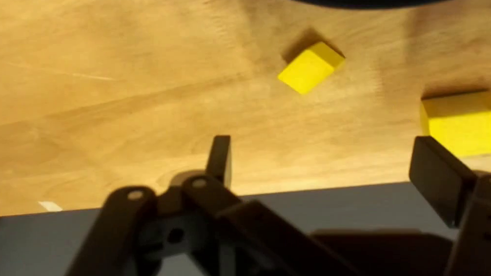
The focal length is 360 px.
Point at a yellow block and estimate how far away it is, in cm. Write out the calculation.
Position in the image: (464, 119)
Edges: (462, 94), (467, 155)
Apparent size = √((467 − 462)² + (155 − 94)²) = 61 px
Real size ≈ 3.7 cm
Depth = focal length × real size ÷ apparent size = 360 × 3.7 ÷ 61 = 21.8 cm
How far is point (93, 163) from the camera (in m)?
0.35
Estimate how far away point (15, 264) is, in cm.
88.5
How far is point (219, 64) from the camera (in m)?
0.23
